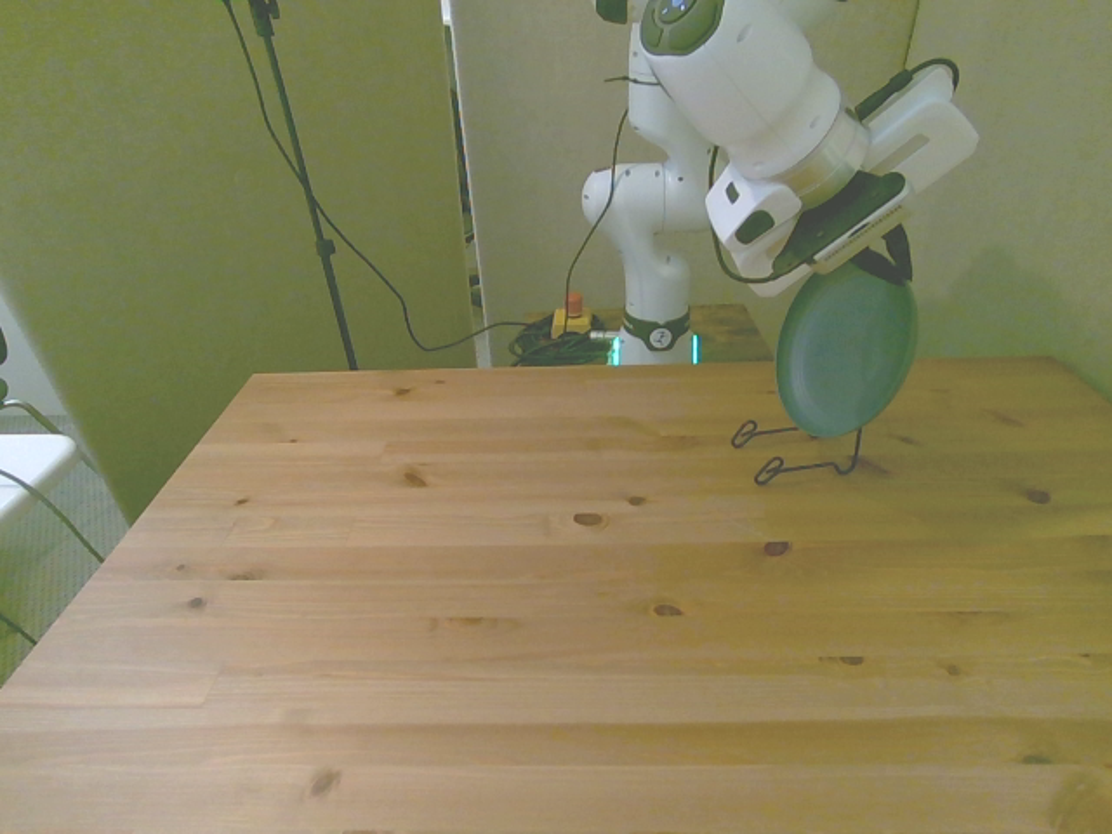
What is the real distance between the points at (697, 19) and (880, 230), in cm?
26.1
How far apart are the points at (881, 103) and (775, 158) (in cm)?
9.3
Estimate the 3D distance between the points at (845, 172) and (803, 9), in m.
0.115
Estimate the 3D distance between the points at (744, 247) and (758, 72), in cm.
14.6
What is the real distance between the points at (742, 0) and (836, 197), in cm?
17.1
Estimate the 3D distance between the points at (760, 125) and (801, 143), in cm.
3.7
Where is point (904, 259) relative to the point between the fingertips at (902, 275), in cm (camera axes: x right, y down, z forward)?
-1.4, -0.7, -3.0
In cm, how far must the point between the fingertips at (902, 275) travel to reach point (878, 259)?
5.2
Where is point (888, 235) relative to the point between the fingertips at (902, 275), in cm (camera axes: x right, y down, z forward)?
-4.0, -2.3, -5.4
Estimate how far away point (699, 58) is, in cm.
41.6
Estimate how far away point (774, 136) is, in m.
0.458
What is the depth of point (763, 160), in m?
0.477
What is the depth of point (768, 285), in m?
0.593
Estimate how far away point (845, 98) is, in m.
0.470
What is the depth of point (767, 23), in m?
0.410
